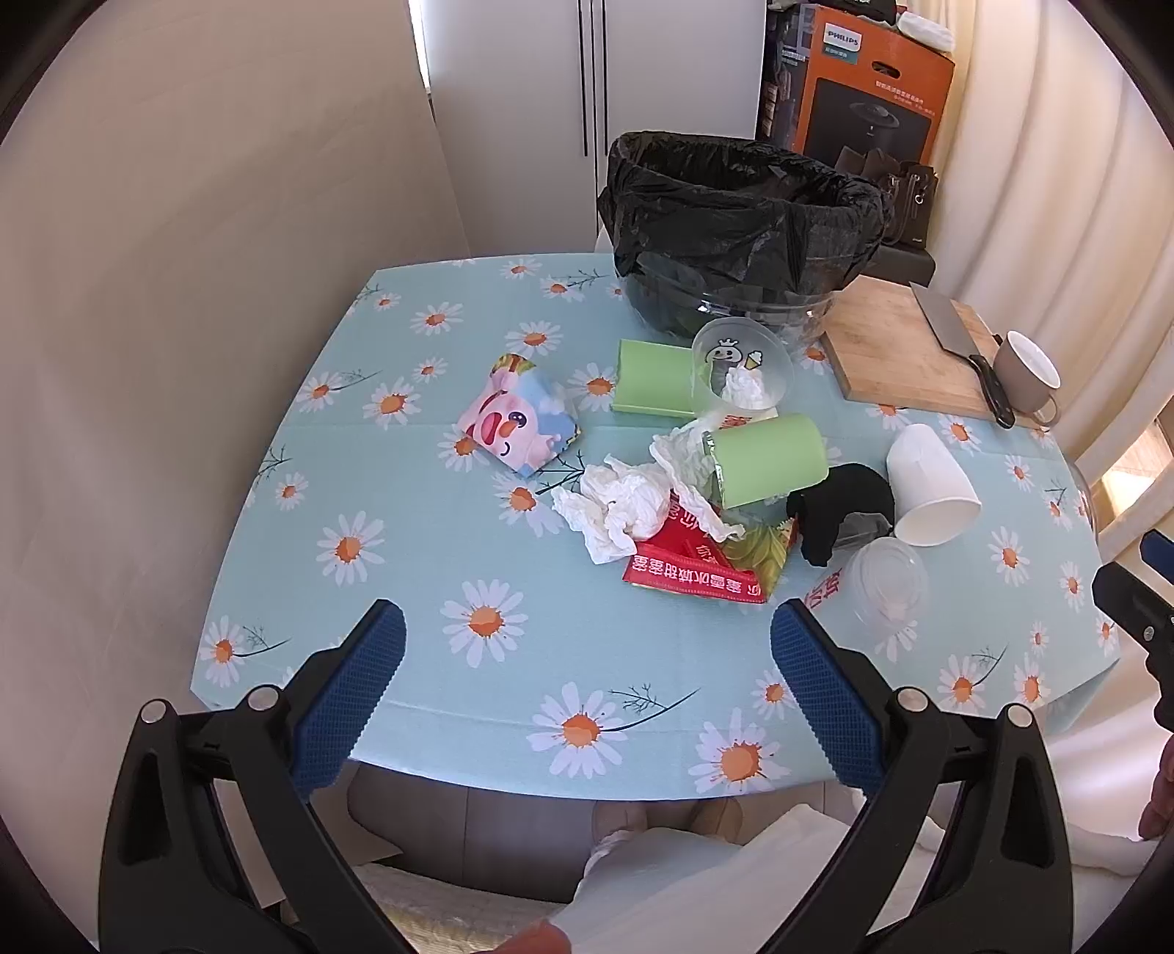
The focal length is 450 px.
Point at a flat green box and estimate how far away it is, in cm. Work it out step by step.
Location: (653, 377)
Opposite edges: (617, 375), (692, 384)
Span in pixels = sqrt((692 - 617)^2 + (384 - 375)^2) = 76 px
Physical span: about 6.6 cm
Distance = focal length * physical span / span in pixels = 450 * 6.6 / 76 = 39.1 cm
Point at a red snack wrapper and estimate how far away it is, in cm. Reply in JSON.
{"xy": [689, 570], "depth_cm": 28.3}
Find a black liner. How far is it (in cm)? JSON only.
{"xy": [742, 213], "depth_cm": 27.0}
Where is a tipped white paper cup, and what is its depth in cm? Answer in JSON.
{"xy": [932, 488], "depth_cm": 27.7}
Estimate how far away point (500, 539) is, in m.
0.330
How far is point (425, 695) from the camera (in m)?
0.265
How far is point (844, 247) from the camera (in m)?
0.281
